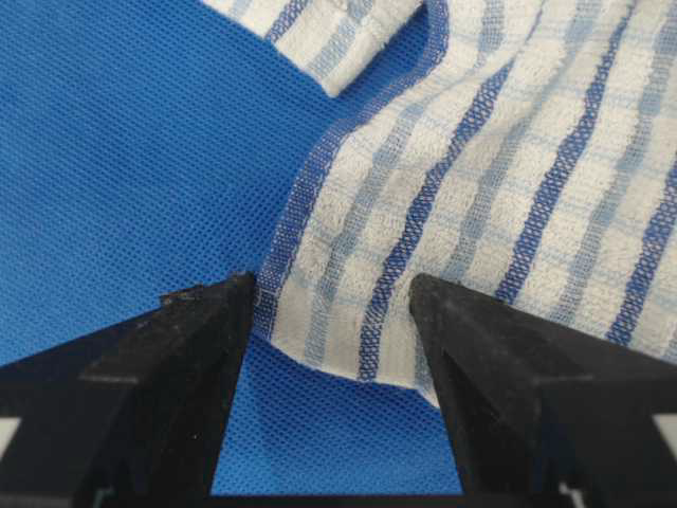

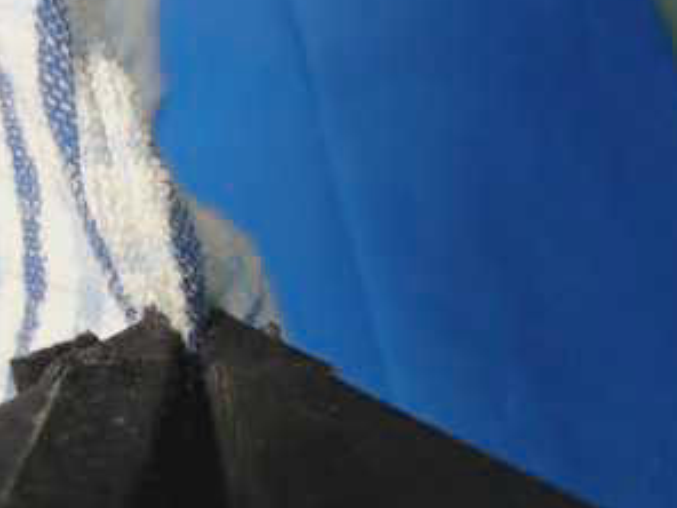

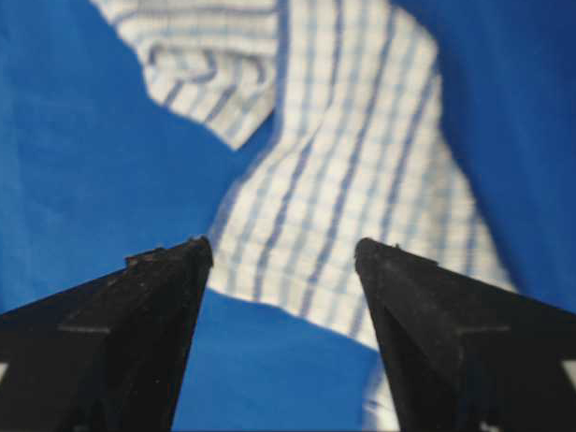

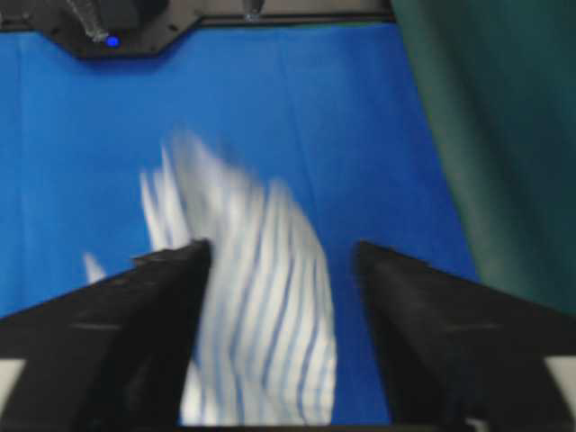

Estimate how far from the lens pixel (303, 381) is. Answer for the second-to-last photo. Somewhere near 304 mm.
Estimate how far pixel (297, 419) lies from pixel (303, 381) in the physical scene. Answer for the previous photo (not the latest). They're about 18 mm apart.
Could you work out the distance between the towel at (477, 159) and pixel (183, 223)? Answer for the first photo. My estimate is 68 mm.
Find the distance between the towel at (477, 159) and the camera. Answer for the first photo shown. 141 mm from the camera.
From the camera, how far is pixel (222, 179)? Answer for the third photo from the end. Roughly 509 mm.
